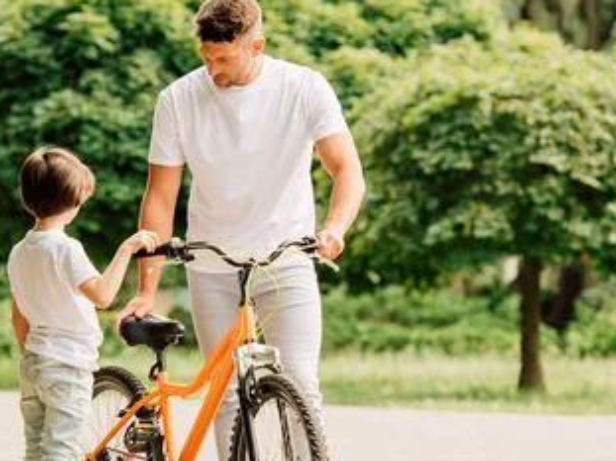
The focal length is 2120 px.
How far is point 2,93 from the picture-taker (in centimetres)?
2599

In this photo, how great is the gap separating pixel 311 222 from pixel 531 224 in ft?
46.0

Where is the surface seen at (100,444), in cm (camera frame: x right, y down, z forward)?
(-82, 84, 834)

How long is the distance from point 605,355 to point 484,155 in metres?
13.7

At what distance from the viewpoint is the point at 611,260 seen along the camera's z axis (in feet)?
73.7

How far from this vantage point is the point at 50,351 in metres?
7.71

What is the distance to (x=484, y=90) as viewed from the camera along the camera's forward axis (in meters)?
22.1

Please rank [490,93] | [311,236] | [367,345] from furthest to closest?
[367,345]
[490,93]
[311,236]

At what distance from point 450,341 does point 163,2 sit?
1258cm

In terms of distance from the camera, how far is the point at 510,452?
14852mm

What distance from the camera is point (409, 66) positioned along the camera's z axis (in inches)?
1040

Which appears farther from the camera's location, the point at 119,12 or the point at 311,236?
the point at 119,12

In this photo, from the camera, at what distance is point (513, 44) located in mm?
25515

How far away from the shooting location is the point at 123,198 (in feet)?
82.9

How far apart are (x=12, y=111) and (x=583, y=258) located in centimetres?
752

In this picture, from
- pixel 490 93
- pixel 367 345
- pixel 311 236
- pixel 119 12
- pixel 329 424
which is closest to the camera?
pixel 311 236

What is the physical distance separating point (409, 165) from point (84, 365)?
589 inches

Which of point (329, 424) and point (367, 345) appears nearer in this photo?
point (329, 424)

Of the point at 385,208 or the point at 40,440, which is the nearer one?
the point at 40,440

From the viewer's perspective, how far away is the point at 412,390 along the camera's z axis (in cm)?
2503

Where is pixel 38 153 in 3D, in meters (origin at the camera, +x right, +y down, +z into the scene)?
(-0.97, -0.28, 7.66)

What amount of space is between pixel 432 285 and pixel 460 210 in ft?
8.52

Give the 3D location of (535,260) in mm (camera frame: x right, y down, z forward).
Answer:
(2546, 333, 23818)
